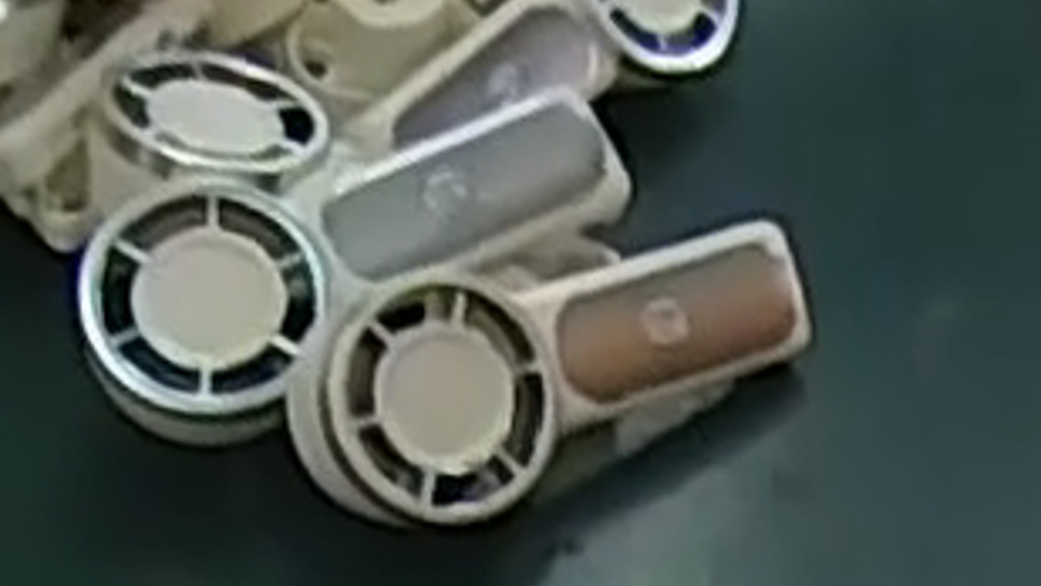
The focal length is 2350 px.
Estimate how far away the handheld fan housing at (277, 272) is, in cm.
38.8
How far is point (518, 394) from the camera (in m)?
0.376
